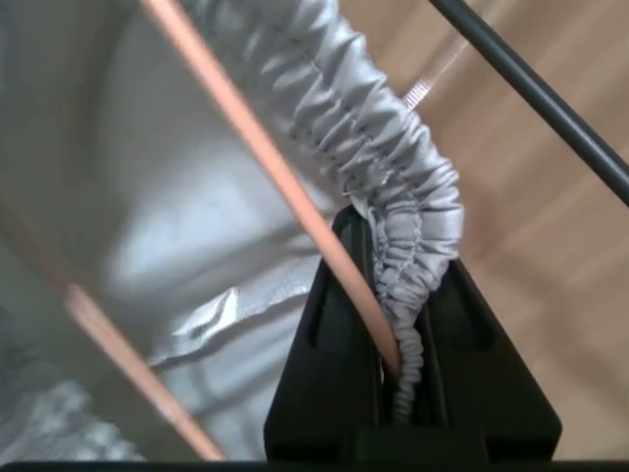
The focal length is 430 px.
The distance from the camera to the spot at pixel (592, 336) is 55 centimetres.
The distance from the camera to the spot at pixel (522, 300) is 59 centimetres.
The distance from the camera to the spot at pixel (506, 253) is 58 centimetres.
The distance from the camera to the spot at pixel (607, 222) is 49 centimetres.
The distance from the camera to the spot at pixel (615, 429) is 56 centimetres.
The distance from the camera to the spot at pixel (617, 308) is 51 centimetres.
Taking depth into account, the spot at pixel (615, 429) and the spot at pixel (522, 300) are 22 centimetres apart.
